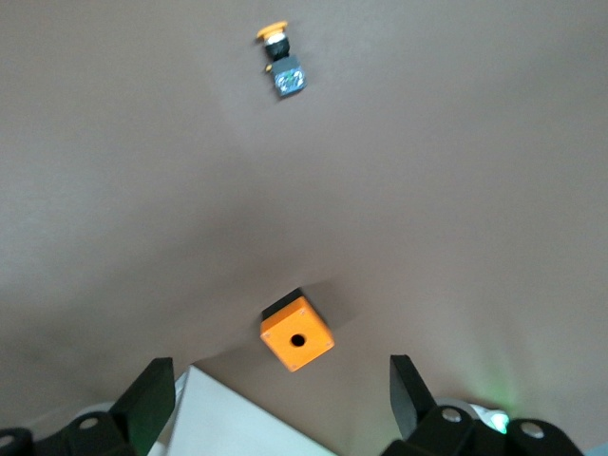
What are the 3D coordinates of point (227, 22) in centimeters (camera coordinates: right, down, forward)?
(-9.4, -24.9, 43.8)

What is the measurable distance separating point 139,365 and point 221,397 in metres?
0.138

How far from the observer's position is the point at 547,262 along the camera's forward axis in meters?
0.581

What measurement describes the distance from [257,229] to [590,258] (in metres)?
0.532

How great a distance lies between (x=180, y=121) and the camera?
46.6 centimetres

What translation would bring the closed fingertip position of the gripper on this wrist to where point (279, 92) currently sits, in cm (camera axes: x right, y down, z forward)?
(-2.1, -22.6, 28.2)

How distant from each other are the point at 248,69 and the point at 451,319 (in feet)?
1.588

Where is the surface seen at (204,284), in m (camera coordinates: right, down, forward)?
(-0.148, 0.080, 0.535)

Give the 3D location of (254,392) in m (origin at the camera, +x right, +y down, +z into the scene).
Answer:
(-0.085, 0.267, 0.599)

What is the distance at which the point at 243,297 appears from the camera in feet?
1.796

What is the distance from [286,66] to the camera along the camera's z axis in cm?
43.3

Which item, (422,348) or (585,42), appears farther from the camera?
(422,348)

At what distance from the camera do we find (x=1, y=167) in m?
0.462

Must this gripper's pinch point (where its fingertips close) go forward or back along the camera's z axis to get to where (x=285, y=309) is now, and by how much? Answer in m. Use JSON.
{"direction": "forward", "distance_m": 0.353}

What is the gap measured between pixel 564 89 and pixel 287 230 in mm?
429

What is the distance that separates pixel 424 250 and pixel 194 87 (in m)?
0.391

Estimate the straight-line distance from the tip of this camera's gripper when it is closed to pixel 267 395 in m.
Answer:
0.492

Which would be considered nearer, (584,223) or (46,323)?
(46,323)

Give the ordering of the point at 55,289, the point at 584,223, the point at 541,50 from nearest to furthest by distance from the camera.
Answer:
the point at 541,50 < the point at 55,289 < the point at 584,223

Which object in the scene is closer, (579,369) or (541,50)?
(541,50)

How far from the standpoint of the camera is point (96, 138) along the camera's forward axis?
1.518 ft

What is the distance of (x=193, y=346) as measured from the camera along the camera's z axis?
563mm

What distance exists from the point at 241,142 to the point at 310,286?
0.231m

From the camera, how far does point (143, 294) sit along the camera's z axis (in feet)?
1.741

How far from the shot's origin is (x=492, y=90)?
1.616 feet

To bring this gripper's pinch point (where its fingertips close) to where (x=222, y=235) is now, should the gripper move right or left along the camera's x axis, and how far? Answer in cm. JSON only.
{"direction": "left", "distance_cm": 10.6}

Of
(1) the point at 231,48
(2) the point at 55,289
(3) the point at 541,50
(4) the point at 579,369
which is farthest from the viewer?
(4) the point at 579,369
